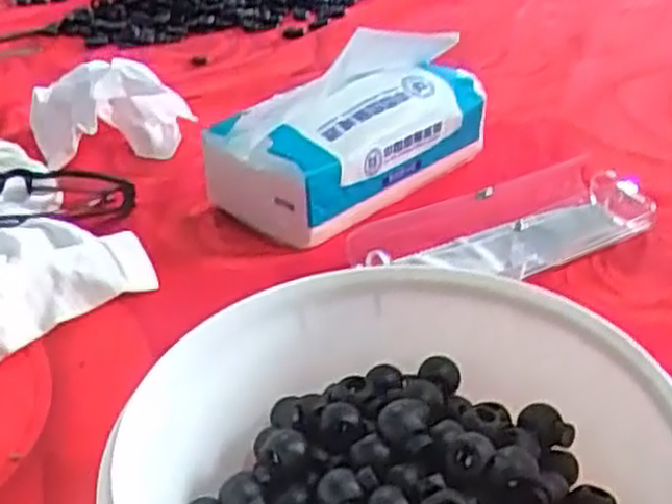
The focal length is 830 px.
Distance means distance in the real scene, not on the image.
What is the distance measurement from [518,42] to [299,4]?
0.222 m

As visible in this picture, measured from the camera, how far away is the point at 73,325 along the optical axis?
0.403 m

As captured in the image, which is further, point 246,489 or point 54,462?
point 54,462

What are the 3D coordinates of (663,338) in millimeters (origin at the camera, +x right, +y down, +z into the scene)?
(142, 38, 364)

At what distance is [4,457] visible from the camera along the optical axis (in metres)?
0.334

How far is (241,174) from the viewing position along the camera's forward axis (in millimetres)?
458

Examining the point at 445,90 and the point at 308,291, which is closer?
the point at 308,291

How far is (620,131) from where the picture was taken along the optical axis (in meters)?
0.550

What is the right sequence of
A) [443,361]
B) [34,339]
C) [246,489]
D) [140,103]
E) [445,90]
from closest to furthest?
[246,489], [443,361], [34,339], [445,90], [140,103]

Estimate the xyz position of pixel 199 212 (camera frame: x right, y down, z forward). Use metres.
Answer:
(-0.081, -0.023, 0.490)

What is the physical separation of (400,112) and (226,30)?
0.361 metres

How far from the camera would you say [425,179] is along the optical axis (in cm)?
49.4

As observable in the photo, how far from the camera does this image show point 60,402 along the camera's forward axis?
1.181ft

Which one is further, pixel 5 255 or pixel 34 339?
pixel 5 255

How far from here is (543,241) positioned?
42.3cm

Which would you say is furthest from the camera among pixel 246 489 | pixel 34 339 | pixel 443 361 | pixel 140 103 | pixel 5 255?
pixel 140 103

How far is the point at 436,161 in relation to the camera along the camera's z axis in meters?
0.494

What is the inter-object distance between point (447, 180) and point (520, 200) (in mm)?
72

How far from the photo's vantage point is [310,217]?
0.441 m

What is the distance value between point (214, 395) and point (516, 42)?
1.626 feet

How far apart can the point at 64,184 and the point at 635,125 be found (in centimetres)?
37.1

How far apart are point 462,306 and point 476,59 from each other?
390mm

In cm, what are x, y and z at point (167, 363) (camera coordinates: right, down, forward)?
(-5.4, 3.6, 26.3)
